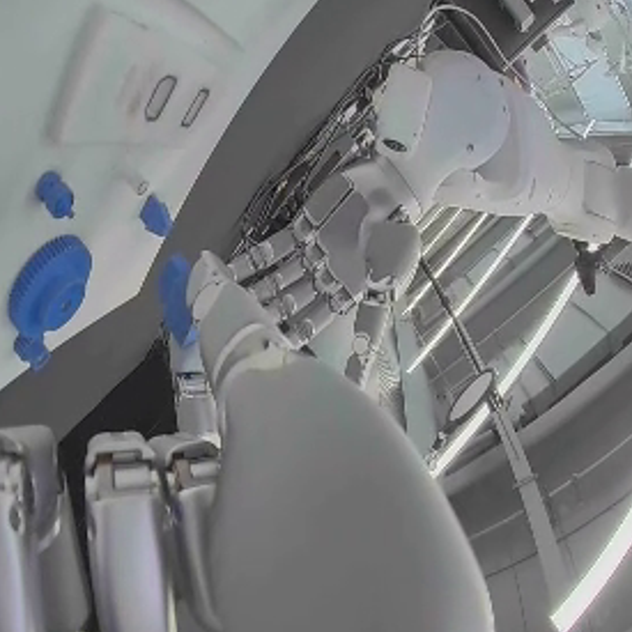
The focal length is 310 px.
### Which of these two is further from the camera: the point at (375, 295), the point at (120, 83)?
Probably the point at (375, 295).

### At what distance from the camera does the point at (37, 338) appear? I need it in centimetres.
Maybe 15.3 cm.

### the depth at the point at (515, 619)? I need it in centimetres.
The camera is 180.1 cm from the point at (515, 619).

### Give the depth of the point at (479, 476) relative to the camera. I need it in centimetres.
The point at (479, 476) sits about 299.5 cm away.

